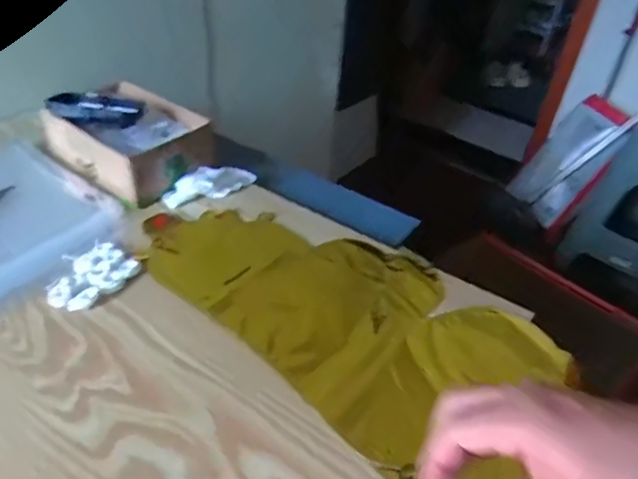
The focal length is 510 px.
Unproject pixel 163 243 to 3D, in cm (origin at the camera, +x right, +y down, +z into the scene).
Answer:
(-17.2, 0.4, 56.1)

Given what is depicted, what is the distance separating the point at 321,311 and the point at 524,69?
2.136 meters

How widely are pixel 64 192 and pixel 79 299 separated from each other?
19.4 cm

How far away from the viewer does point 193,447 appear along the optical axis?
373mm

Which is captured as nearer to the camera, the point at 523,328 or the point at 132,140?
the point at 523,328

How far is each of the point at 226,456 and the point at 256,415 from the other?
0.039m

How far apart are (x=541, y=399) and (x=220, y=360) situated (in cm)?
26.9

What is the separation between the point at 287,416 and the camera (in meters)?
0.398

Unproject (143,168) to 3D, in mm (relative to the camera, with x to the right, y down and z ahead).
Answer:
(-202, -82, 583)

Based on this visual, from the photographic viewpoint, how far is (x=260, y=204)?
0.619 meters

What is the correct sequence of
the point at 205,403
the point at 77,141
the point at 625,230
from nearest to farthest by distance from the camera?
the point at 205,403
the point at 77,141
the point at 625,230

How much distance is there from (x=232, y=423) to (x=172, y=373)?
72mm

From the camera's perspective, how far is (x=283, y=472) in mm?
363

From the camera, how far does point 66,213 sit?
581 mm

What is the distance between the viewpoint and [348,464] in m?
0.368

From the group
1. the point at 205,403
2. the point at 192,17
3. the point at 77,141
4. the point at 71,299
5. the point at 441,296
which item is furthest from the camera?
the point at 192,17

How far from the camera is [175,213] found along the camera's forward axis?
0.617 m

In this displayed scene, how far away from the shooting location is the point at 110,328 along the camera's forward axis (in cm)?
46.1

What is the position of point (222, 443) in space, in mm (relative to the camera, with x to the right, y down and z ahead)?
(-72, 152, 377)

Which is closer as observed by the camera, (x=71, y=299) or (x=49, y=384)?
(x=49, y=384)

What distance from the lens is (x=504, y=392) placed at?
262mm

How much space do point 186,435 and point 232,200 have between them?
0.313 metres

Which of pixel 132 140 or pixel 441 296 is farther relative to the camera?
pixel 132 140
